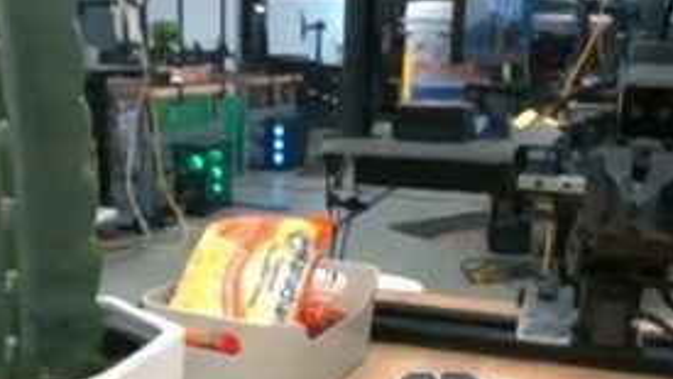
**Find the distance between point (498, 177) and the camera. Reply in plain English.**
Point (498, 177) is at a depth of 110.1 centimetres.

**Can you tell how far point (368, 42) is from the camera? Reply in plain English.**
Point (368, 42) appears at a camera distance of 120.3 centimetres.

**Point (642, 348) is how far from the camera? Reply in plain English.**
Point (642, 348) appears at a camera distance of 70.5 centimetres.

**How far does the camera sit from point (248, 345)? Reply in plain English.**
Point (248, 345) appears at a camera distance of 56.8 centimetres.

**depth of point (500, 152)
Reply in plain English.**
By my estimate, point (500, 152) is 110.2 centimetres from the camera.

**Using depth, how far is point (500, 152) from point (642, 348)? Reply in plain English.**
The actual distance between point (500, 152) and point (642, 348) is close to 44.6 centimetres.

**Which is further into the scene, point (312, 18) or point (471, 162)? Reply in plain English.**
Between point (312, 18) and point (471, 162), the object deeper in the scene is point (312, 18).

